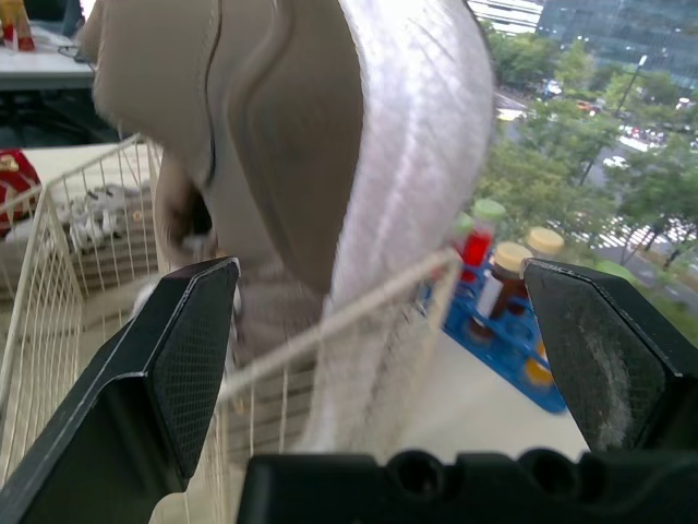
[INFO] point (587, 325) depth estimate: 3.0 inches
[INFO] viewer distance to point (495, 342): 15.1 inches
[INFO] point (183, 408) z distance from camera: 2.7 inches
[INFO] true distance point (684, 354) to point (587, 325): 0.6 inches
[INFO] viewer distance to point (684, 354): 2.4 inches
[INFO] point (255, 66) depth: 4.4 inches
